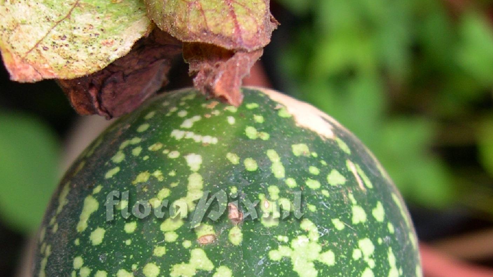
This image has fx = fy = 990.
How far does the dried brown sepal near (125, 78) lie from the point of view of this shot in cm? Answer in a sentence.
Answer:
The distance between the lens and the dried brown sepal near (125, 78) is 13.3 cm.
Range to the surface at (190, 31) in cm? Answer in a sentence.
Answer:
From the lens, the surface at (190, 31) is about 11.6 cm away.
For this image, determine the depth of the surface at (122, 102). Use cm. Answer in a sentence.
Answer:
The surface at (122, 102) lies at roughly 13.6 cm from the camera.
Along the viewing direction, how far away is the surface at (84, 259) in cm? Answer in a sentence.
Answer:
Measured from the camera, the surface at (84, 259) is 12.9 cm away.
